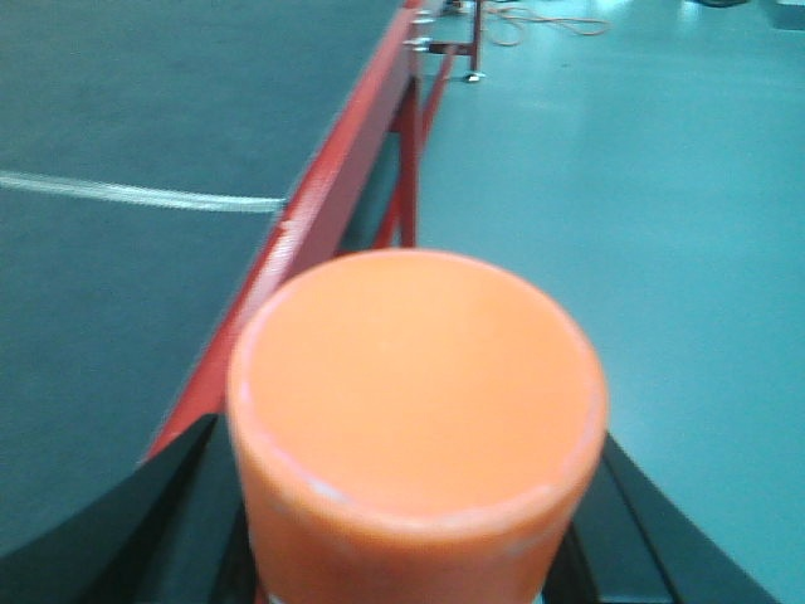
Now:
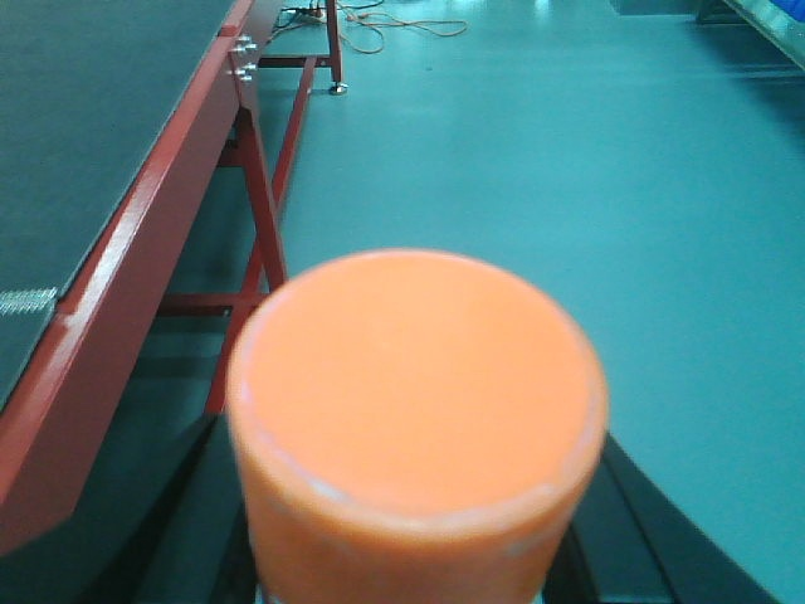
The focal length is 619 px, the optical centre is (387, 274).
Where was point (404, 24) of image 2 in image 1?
[544, 20]
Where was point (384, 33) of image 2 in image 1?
[523, 27]
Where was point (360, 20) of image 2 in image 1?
[500, 14]
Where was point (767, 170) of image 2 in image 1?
out of view
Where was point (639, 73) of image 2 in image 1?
[787, 88]
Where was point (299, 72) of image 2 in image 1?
[441, 58]
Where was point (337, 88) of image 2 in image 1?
[472, 77]
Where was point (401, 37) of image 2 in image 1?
[540, 32]
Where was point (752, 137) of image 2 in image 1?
out of view
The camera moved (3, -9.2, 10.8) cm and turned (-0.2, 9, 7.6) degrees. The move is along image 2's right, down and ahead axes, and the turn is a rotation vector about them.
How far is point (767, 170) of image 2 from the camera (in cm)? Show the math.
In image 1: out of view, so can't triangulate
Depth by eye ≈ 199.2 cm
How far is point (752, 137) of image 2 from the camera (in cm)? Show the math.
In image 1: out of view, so can't triangulate
Depth by eye ≈ 212.9 cm
